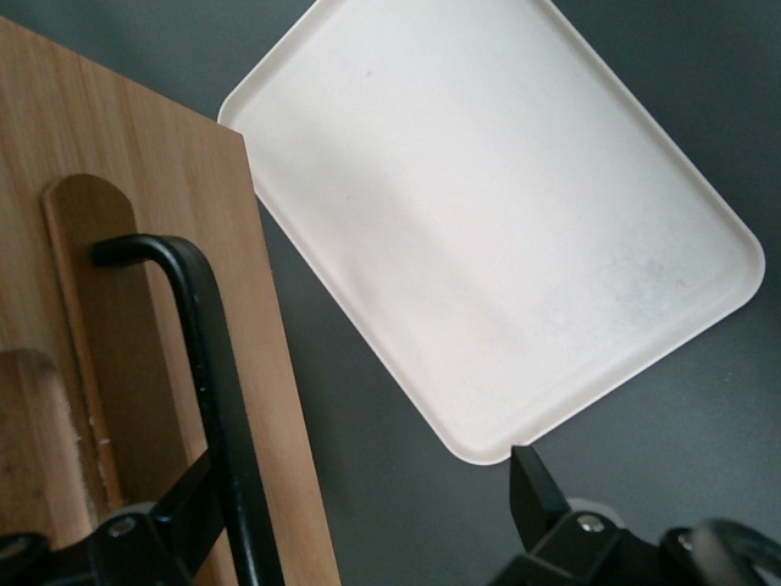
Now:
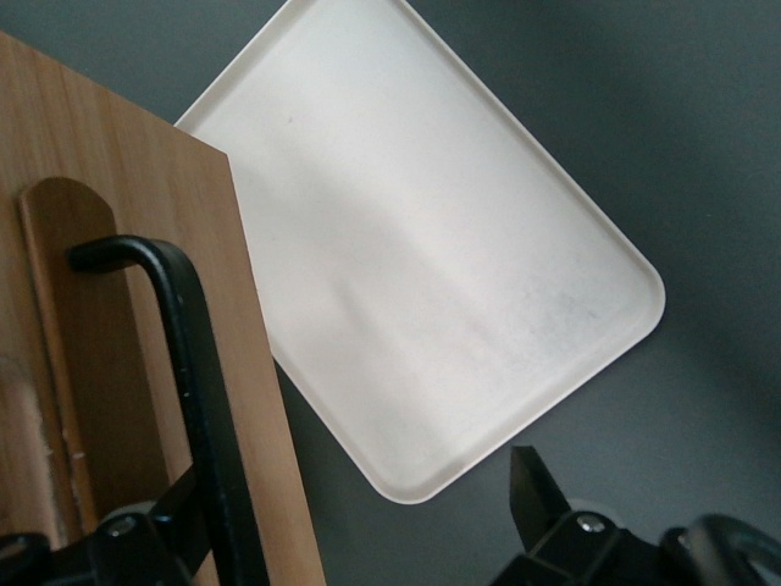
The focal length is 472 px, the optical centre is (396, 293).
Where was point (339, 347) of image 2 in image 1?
[414, 309]
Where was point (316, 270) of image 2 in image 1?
[392, 230]
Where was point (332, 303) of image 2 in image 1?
[408, 264]
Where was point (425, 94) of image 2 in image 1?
[515, 47]
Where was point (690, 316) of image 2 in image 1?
out of view
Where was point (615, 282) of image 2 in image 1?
[710, 250]
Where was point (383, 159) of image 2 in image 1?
[467, 116]
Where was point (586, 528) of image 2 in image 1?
on the gripper
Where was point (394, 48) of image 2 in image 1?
out of view
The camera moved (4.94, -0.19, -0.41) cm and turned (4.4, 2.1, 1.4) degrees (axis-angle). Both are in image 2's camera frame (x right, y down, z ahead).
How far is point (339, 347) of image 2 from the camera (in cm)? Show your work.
Match in image 1: (414, 309)
Lens distortion: small
Corrected for the turn = (414, 309) rotated by (-4.4, -2.1, -1.4) degrees = (398, 345)
Parallax in x = 398 - 339 = 59 px
Pixels from centre = 398 - 396 = 2 px
Depth = (focal length × move right - pixels from centre × move ahead) / parallax = (472 × 4.94 - 2 × (-0.41)) / 59 = (2331.68 - (-0.82)) / 59 = 2332.5 / 59 = 39.5 cm
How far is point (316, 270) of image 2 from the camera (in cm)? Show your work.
Match in image 1: (392, 230)
Lens distortion: small
Corrected for the turn = (392, 230) rotated by (-4.4, -2.1, -1.4) degrees = (374, 267)
Parallax in x = 374 - 316 = 58 px
Pixels from centre = 374 - 396 = -22 px
Depth = (focal length × move right - pixels from centre × move ahead) / parallax = (472 × 4.94 - (-22) × (-0.41)) / 58 = (2331.68 - 9.02) / 58 = 2322.66 / 58 = 40.0 cm
